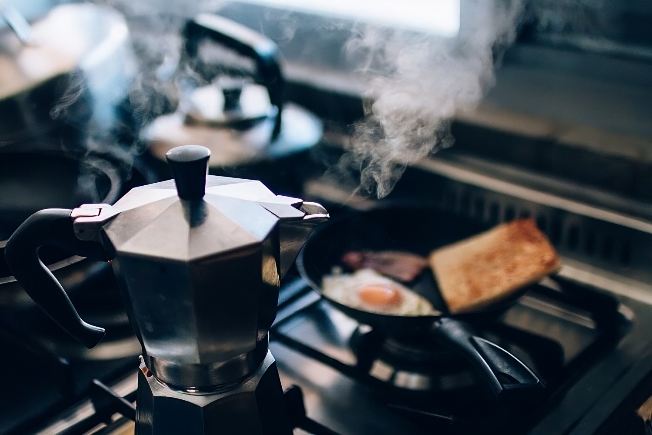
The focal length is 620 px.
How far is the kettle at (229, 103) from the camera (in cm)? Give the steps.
Endpoints: (143, 130), (323, 130)
Actual size: about 24.8 cm
Size in pixels = 323 - 143 = 180 px
Distance = focal length * actual size / size in pixels = 620 * 24.8 / 180 = 85.4 cm
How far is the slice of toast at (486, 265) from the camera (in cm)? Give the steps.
Endpoints: (439, 289), (552, 244)
Actual size: about 14.6 cm
Size in pixels = sqrt((552 - 439)^2 + (289 - 244)^2) = 122 px
Distance = focal length * actual size / size in pixels = 620 * 14.6 / 122 = 74.2 cm
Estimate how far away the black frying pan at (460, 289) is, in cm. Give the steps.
Endpoints: (298, 265), (558, 265)
Actual size: about 35.0 cm
Size in pixels = 558 - 298 = 260 px
Distance = focal length * actual size / size in pixels = 620 * 35.0 / 260 = 83.5 cm
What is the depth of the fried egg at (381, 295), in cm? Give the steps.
Endpoints: (321, 286), (441, 312)
Actual size: about 15.4 cm
Size in pixels = sqrt((441 - 321)^2 + (312 - 286)^2) = 123 px
Distance = focal length * actual size / size in pixels = 620 * 15.4 / 123 = 77.6 cm
